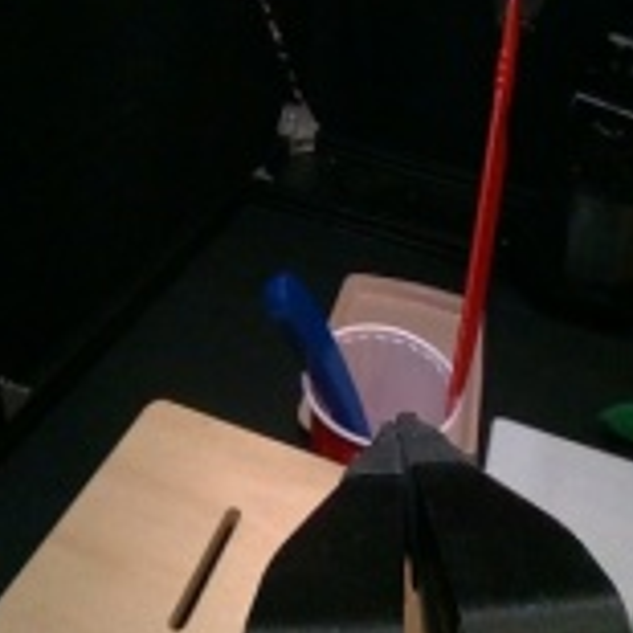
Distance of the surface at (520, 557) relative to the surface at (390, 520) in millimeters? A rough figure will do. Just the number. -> 21
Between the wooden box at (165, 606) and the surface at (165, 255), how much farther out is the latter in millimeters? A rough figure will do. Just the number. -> 433
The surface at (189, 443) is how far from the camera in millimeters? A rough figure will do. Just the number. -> 385
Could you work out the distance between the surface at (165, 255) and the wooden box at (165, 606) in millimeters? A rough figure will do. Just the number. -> 471
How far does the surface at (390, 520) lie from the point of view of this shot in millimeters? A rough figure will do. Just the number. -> 96
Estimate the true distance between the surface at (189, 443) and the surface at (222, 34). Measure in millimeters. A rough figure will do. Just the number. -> 508
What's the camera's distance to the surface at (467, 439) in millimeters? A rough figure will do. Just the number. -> 550
